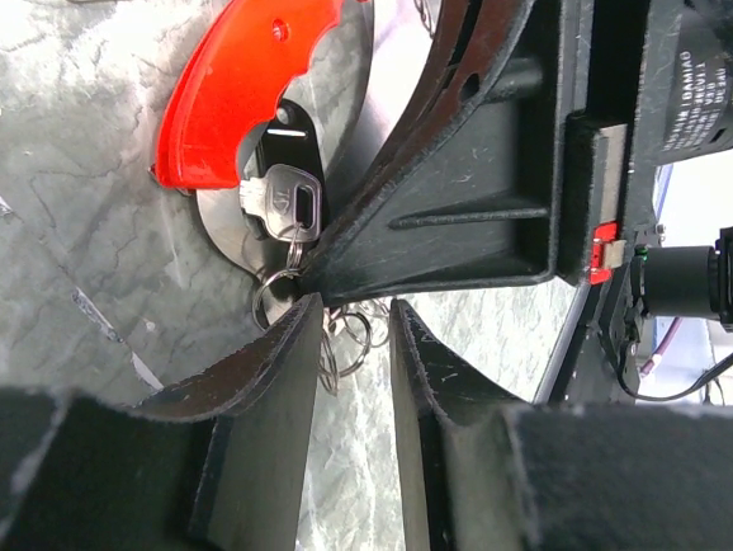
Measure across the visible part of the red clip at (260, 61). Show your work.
Physical size ≈ 2.7 cm
Edge pixels: (211, 26), (289, 81)
Apparent size = √((289 − 211)² + (81 − 26)²) = 95 px
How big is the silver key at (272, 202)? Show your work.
Physical size ≈ 2.6 cm
Edge pixels: (240, 201), (320, 205)
Apparent size = √((320 − 240)² + (205 − 201)²) = 80 px
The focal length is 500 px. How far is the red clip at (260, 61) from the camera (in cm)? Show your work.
Depth = focal length × physical size / apparent size = 500 × 2.7 / 95 = 14.2 cm
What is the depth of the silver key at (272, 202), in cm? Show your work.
Depth = focal length × physical size / apparent size = 500 × 2.6 / 80 = 16.2 cm
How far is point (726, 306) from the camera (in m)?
0.39
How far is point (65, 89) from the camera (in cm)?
11.9
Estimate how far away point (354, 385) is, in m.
0.19
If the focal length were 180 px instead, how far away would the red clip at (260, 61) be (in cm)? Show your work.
Depth = focal length × physical size / apparent size = 180 × 2.7 / 95 = 5.1 cm
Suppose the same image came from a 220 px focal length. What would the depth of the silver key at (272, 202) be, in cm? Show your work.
Depth = focal length × physical size / apparent size = 220 × 2.6 / 80 = 7.2 cm
